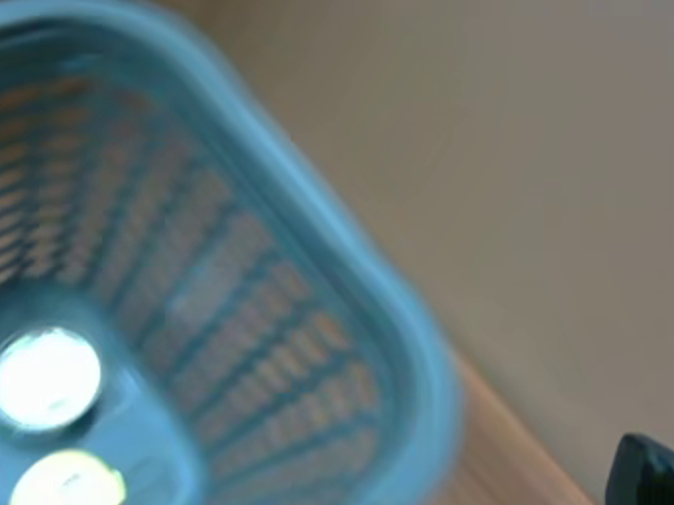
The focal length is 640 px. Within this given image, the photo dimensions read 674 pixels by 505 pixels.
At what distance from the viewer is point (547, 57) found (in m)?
0.53

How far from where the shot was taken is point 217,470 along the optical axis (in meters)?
0.46

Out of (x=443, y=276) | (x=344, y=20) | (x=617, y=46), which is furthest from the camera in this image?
(x=443, y=276)

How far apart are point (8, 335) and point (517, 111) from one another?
17.90 inches

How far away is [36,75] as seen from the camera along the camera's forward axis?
324 millimetres

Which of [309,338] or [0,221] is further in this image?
[0,221]

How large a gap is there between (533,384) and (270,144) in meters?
0.48

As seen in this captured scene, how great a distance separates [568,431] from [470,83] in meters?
0.38

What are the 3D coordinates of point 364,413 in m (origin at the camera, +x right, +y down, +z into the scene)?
(0.014, 0.083, 0.333)

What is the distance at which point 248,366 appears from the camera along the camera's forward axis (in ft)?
1.32

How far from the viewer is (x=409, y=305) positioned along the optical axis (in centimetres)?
32.6

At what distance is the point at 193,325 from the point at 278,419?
8.9cm

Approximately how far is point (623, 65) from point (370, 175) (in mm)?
275

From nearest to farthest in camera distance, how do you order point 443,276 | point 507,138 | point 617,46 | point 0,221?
point 0,221 < point 617,46 < point 507,138 < point 443,276

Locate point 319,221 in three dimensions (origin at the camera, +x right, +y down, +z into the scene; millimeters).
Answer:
(-10, -16, 324)

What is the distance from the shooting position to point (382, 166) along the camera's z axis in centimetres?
68.0

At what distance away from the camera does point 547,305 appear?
637 millimetres

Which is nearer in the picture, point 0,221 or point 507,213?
point 0,221

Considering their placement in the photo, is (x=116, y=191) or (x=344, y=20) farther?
(x=344, y=20)

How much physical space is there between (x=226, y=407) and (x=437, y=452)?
0.626 ft

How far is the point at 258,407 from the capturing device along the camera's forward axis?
1.336 ft

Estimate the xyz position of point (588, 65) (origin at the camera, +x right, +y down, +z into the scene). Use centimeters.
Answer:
(19.7, -14.7, 51.3)

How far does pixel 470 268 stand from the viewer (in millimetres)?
672
